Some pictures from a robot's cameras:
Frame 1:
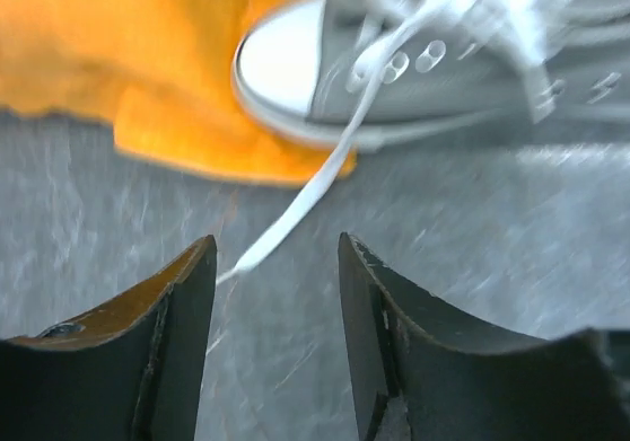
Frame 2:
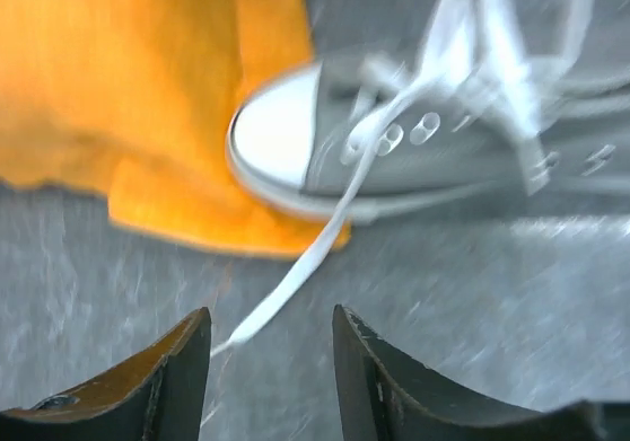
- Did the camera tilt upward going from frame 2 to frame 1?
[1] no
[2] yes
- [1]
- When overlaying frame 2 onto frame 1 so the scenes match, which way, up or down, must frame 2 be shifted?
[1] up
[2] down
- [1]
